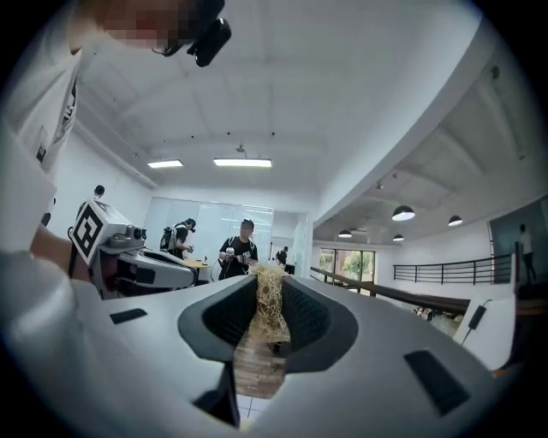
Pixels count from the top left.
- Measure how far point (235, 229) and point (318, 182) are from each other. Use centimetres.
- 251 cm
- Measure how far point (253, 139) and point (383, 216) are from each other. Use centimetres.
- 630 cm
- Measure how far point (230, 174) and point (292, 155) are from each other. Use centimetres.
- 192 cm
